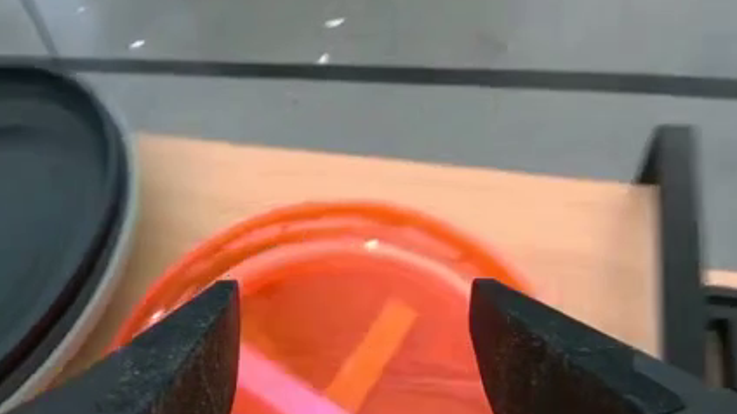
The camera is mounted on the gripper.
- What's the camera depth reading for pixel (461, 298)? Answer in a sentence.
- In this image, the depth of pixel (461, 298) is roughly 19.0cm.
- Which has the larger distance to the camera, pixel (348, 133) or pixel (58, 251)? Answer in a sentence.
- In terms of distance to the camera, between pixel (348, 133) and pixel (58, 251) the larger belongs to pixel (348, 133).
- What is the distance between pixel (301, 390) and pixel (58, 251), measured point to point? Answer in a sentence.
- Going straight from pixel (301, 390) to pixel (58, 251) covers 11.5cm.
